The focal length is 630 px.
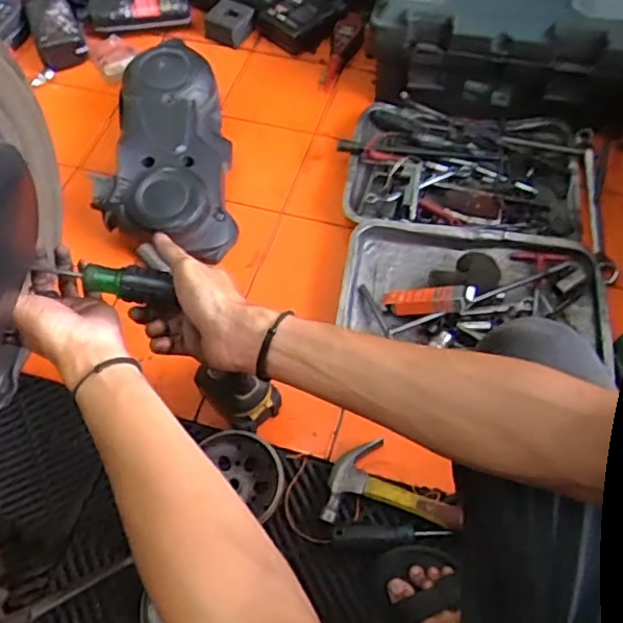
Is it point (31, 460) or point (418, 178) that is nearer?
point (31, 460)

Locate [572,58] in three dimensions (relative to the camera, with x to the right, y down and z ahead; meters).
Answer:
(0.410, -0.397, 0.982)

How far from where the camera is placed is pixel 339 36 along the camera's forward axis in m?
1.189

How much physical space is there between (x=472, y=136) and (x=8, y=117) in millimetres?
710

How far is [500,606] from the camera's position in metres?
0.516

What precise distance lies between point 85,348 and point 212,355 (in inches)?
3.81

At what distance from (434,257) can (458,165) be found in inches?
7.40

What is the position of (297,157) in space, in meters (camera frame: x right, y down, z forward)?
(-0.025, -0.276, 1.125)

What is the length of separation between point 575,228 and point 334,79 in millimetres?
541

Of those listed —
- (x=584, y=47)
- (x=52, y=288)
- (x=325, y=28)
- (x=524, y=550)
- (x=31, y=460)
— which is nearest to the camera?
(x=524, y=550)

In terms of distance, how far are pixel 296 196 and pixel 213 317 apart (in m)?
0.658

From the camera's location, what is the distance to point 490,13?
3.288 feet

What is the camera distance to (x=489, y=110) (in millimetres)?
1072

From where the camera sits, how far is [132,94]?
1065mm

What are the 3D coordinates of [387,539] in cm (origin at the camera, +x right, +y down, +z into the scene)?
(9.4, 28.2, 77.5)

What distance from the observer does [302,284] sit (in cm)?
103.4

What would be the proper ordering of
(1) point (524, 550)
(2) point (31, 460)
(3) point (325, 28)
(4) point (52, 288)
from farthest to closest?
(3) point (325, 28) → (2) point (31, 460) → (4) point (52, 288) → (1) point (524, 550)

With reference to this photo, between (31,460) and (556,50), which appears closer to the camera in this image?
(31,460)

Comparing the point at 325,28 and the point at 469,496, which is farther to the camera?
the point at 325,28

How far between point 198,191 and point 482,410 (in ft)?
2.259

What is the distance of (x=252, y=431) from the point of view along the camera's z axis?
842mm

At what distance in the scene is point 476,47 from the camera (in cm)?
100.5

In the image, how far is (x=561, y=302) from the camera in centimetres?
92.7
